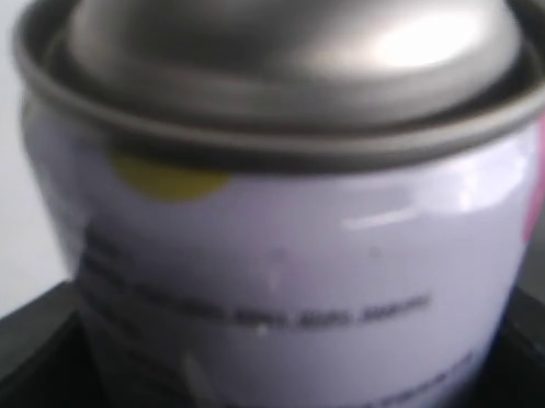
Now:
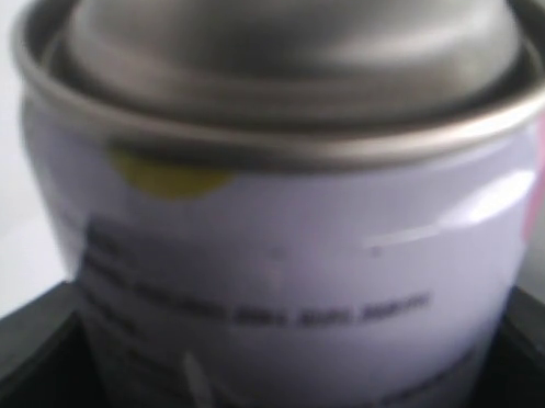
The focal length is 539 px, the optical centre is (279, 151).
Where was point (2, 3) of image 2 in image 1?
out of view
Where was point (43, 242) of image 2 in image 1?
[38, 262]
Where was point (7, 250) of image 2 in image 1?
[10, 267]
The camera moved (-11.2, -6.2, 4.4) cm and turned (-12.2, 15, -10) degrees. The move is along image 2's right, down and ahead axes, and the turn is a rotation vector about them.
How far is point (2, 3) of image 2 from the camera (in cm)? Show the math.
In image 1: out of view, so can't triangulate
Estimated depth ≈ 18.2 cm
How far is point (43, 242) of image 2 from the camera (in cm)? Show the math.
In image 1: (38, 262)
Lens distortion: small
Corrected for the turn = (38, 262) rotated by (12.2, -15, 10) degrees = (-162, 91)
Disparity in x = -162 - 43 = -205 px
Pixels from centre = -162 - 279 = -441 px
Depth = (focal length · move right - pixels from centre · move ahead) / disparity = (539 · (-11.2) - (-441) · 4.4) / (-205) = (-6036.8 - (-1940.4)) / (-205) = -4096.4 / (-205) = 20.0 cm
